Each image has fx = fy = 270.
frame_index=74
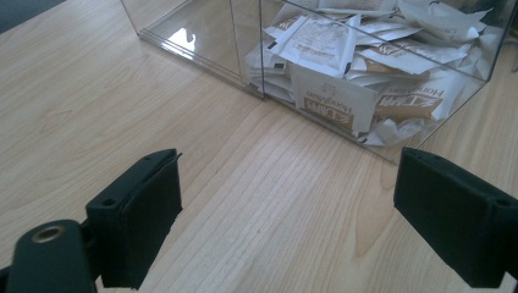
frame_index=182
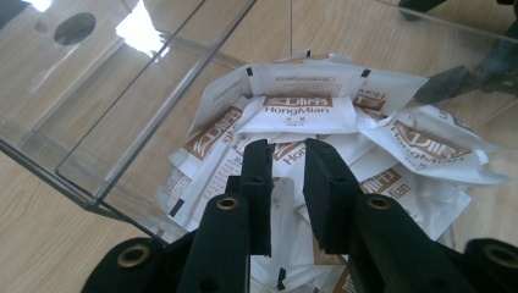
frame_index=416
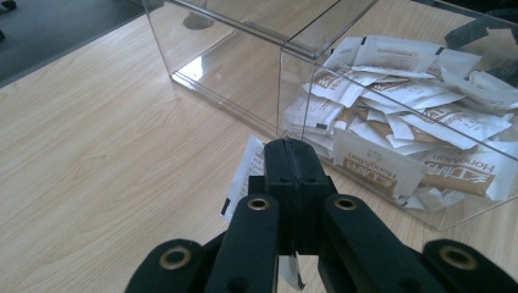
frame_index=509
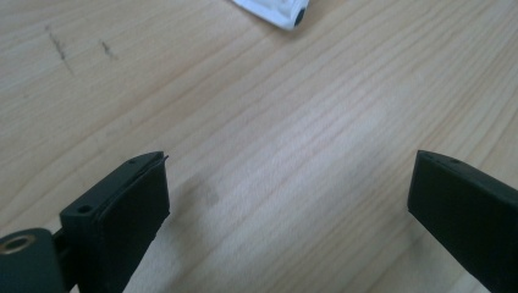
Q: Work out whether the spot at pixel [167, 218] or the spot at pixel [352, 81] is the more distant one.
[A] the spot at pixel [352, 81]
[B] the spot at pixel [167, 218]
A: A
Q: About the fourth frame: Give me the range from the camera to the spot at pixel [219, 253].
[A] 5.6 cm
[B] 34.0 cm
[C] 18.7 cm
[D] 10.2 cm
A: D
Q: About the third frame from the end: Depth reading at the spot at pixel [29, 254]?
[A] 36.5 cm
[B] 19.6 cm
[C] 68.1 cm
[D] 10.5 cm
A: B
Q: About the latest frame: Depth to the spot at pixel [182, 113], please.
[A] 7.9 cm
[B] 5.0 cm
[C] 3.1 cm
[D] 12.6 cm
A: D
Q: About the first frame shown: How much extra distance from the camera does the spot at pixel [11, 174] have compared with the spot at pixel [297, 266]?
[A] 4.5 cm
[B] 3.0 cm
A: A
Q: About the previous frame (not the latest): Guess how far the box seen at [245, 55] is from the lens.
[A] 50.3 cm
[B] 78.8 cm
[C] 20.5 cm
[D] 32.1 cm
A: C
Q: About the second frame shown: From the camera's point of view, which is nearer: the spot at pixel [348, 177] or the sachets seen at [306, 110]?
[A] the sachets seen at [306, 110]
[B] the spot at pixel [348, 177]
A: B
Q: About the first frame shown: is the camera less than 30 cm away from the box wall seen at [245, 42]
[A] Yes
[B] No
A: A
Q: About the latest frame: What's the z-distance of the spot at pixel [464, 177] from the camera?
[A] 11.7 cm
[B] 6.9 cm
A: B
